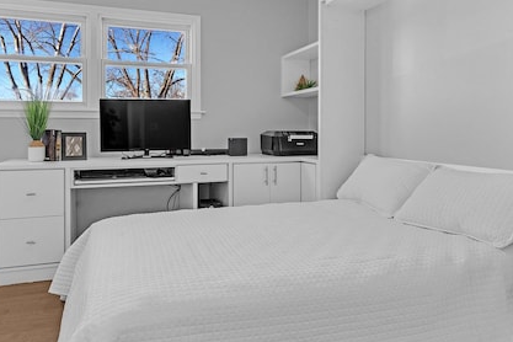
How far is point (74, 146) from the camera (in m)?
3.359
